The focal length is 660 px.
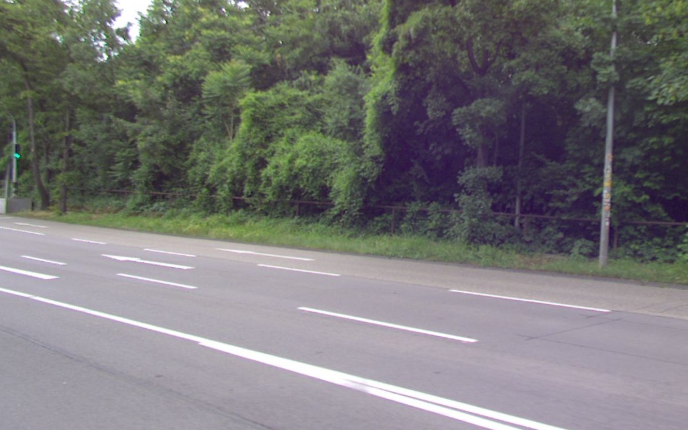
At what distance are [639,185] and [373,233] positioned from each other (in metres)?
8.71

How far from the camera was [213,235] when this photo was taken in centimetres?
2442

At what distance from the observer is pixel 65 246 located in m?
19.6

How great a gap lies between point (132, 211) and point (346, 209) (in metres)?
14.9

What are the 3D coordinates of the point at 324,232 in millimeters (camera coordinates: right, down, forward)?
(-585, 541, 21866)

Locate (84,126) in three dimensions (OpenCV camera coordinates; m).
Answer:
(-12.62, -4.31, 34.76)

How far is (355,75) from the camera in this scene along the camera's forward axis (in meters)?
21.2

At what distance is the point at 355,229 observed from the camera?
69.8ft

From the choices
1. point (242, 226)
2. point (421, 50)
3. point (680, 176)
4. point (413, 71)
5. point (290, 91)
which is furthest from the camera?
point (290, 91)

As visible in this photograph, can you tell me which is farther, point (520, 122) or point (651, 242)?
point (520, 122)

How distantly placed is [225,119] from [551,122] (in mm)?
17570

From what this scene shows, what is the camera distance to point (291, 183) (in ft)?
77.4

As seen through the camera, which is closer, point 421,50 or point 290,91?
point 421,50

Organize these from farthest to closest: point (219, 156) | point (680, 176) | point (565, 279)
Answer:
point (219, 156) > point (680, 176) > point (565, 279)

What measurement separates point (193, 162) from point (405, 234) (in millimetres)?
14393

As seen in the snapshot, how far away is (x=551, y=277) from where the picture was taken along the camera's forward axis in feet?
41.3

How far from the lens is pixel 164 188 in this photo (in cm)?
3303

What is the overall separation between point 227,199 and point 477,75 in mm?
14416

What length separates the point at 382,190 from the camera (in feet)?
68.6

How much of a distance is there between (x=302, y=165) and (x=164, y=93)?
13.2 meters

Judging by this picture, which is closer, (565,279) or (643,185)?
(565,279)

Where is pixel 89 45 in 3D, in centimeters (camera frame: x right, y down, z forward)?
(-1219, -803, 3393)

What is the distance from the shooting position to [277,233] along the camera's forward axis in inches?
892
